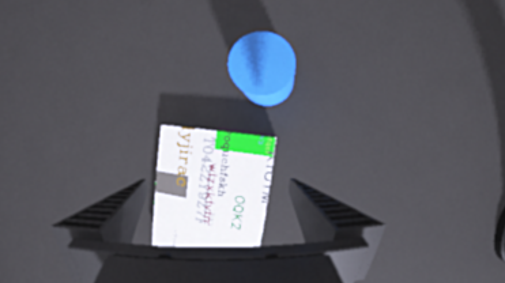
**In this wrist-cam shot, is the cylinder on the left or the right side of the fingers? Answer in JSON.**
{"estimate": "right"}

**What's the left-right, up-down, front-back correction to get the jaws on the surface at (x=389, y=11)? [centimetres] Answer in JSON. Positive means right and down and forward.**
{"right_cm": 18.2, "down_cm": -13.5, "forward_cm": 11.9}

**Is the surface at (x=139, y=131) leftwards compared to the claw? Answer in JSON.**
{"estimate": true}

